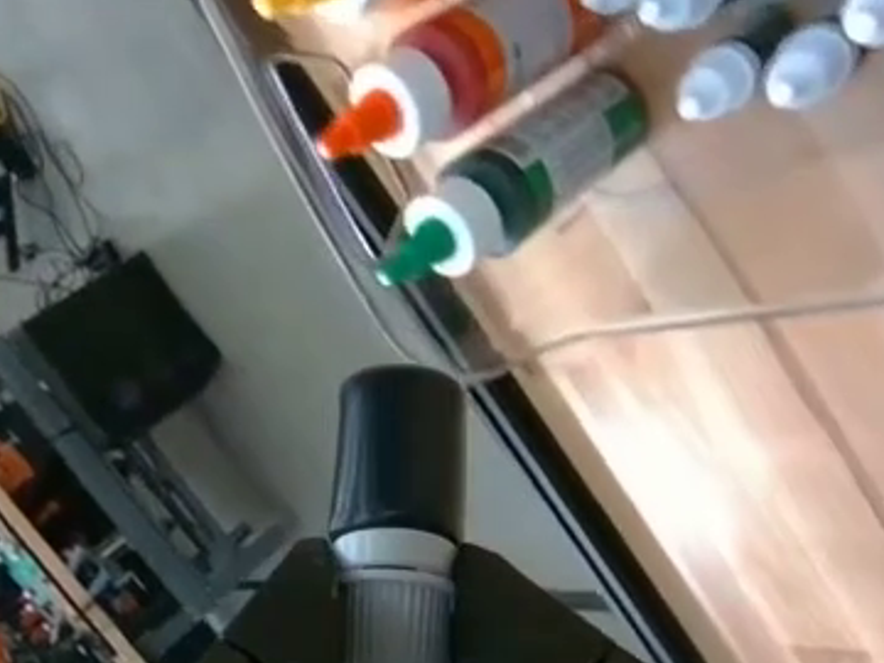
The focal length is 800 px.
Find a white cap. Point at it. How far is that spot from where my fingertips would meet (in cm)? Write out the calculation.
Where the fingertips would meet: at (402, 579), depth: about 11.0 cm
White cap: at (718, 89), depth: about 21.6 cm
Forward = object depth - fingertip depth = 21.6 - 11.0 = 10.6 cm
Right of the fingertips: about 9.7 cm
Down from the fingertips: about -11.5 cm
Distance = sqrt(forward^2 + right^2 + down^2) = sqrt(10.6^2 + 9.7^2 + (-11.5)^2) = 18.4 cm
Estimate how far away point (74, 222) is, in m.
2.91
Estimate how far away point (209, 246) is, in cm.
233.7
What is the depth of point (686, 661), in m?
0.45
